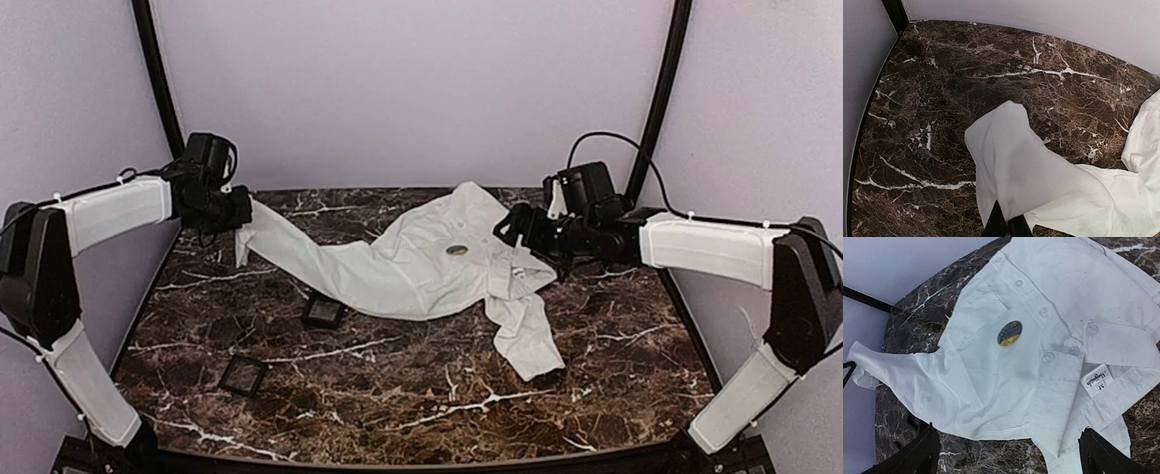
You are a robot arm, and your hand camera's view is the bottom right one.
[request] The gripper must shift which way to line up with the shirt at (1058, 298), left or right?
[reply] Right.
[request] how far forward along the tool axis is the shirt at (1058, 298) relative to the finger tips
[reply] 161 mm.
